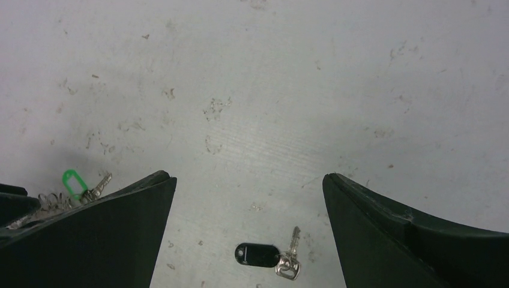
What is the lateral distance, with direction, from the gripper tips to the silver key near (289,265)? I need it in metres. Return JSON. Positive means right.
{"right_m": 0.041}

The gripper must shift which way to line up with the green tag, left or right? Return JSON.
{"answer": "left"}

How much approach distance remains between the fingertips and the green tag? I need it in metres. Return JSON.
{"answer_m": 0.099}

